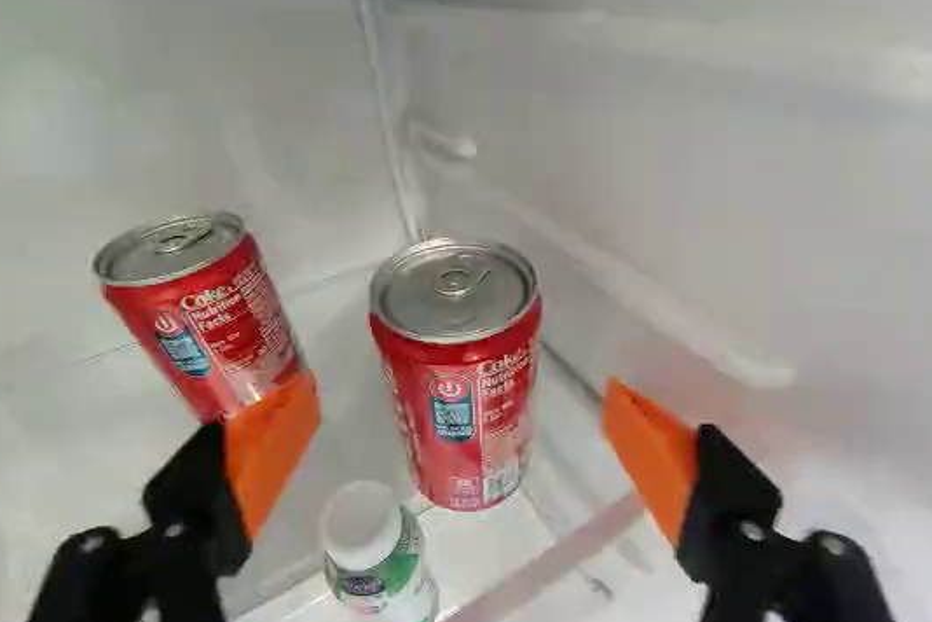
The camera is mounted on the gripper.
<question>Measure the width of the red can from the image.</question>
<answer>1.9 inches</answer>
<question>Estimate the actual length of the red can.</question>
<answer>4.3 inches</answer>
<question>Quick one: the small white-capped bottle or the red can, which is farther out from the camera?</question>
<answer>the small white-capped bottle</answer>
